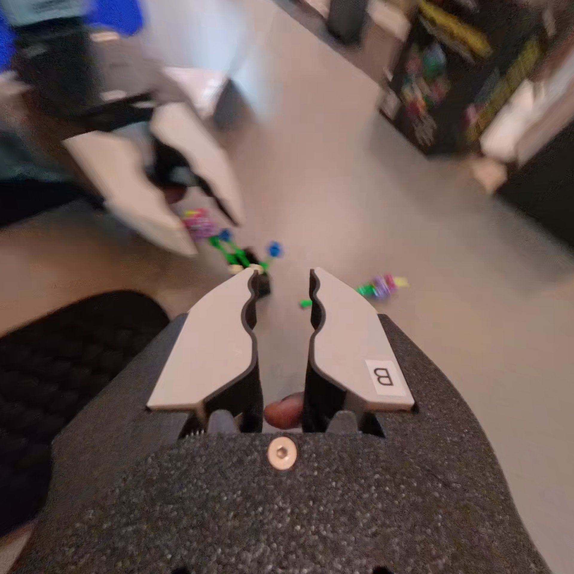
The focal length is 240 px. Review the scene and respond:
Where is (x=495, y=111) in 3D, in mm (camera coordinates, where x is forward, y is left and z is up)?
(249, -216, 181)

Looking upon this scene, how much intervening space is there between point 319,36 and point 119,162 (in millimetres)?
471

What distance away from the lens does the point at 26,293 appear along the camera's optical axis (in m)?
0.213

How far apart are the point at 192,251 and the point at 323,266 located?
0.121 metres

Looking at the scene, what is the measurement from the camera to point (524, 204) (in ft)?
0.824

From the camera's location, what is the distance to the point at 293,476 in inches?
1.83

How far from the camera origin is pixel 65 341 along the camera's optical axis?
0.588 ft

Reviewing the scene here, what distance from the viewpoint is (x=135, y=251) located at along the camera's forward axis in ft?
0.765

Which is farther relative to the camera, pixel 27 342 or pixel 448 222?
pixel 448 222

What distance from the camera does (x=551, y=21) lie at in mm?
187

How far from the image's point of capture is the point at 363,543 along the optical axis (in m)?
0.039

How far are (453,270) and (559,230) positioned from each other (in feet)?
0.383

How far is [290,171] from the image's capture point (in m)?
0.282

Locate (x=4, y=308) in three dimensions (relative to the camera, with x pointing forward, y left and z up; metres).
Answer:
(0.207, 0.244, -0.019)

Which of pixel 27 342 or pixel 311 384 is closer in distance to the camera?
pixel 311 384

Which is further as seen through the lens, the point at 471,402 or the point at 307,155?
the point at 307,155

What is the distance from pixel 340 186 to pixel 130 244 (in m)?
0.228

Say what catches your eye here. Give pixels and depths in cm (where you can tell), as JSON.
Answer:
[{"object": "vase", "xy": [264, 284]}, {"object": "black lego set box", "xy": [435, 93], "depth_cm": 25.6}]
